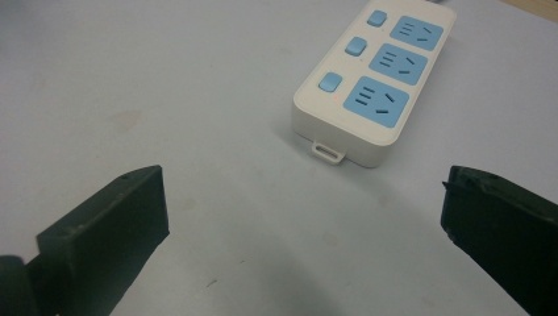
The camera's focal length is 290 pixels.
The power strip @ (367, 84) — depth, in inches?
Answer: 7.5
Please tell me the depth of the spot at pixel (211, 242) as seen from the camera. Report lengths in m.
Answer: 0.165
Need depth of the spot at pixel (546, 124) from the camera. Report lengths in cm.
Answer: 21.1
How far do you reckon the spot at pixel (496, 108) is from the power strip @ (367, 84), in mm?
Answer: 113
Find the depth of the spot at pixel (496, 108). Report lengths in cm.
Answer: 21.9
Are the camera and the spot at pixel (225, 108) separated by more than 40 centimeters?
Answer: No.
